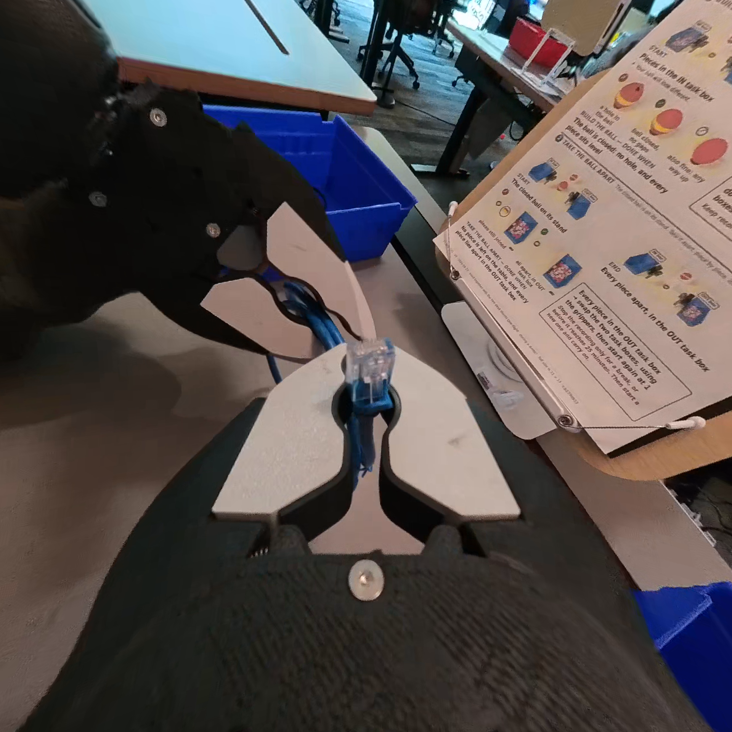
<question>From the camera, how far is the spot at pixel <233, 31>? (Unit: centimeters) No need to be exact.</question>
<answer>66 centimeters</answer>
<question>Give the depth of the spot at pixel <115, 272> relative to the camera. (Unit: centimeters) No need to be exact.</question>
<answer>14 centimeters</answer>
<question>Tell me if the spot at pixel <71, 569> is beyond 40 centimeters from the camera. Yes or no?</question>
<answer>No</answer>
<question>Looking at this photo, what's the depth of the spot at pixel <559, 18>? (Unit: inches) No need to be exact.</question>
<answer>52 inches</answer>
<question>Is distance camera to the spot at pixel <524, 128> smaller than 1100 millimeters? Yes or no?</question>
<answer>No</answer>
